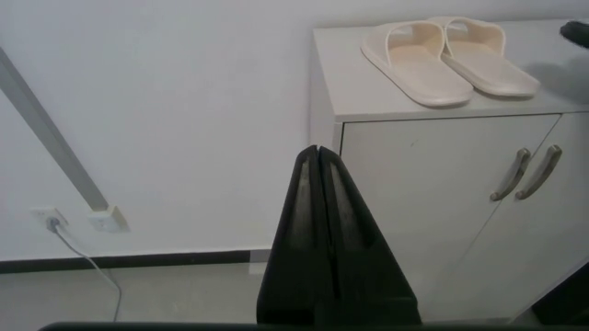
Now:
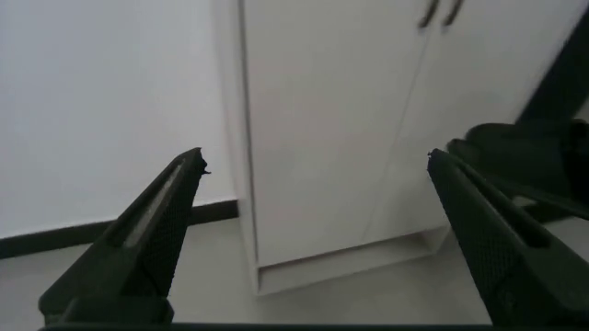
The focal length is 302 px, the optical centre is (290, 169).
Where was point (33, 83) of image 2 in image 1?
[172, 165]
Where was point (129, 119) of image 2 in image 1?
[233, 190]
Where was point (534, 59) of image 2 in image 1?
out of view
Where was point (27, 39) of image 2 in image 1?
[175, 140]
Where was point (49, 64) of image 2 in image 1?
[185, 155]
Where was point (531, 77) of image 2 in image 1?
out of view
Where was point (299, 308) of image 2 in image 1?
out of view
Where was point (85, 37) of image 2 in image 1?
[213, 139]
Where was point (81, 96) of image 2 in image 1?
[202, 174]
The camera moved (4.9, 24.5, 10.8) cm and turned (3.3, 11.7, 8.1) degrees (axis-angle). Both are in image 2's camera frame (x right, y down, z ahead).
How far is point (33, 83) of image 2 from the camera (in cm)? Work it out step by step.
Match in image 1: (172, 165)
Lens distortion: small
Without the rotation = (172, 165) rotated by (-3.3, -11.7, -8.1) degrees = (95, 206)
Shift in y = 206 - 83 = 123 px
Pixels from centre = 206 - 169 = 37 px
Depth = (focal length · move down - pixels from centre · move ahead) / shift = (302 · 24.5 - 37 · 10.8) / 123 = (7399 - 399.6) / 123 = 6999.4 / 123 = 56.9 cm
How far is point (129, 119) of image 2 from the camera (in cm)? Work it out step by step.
Match in image 1: (233, 190)
Lens distortion: small
Without the rotation = (233, 190) rotated by (-3.3, -11.7, -8.1) degrees = (170, 222)
Shift in y = 222 - 119 = 103 px
Pixels from centre = 222 - 169 = 53 px
Depth = (focal length · move down - pixels from centre · move ahead) / shift = (302 · 24.5 - 53 · 10.8) / 103 = (7399 - 572.4) / 103 = 6826.6 / 103 = 66.3 cm
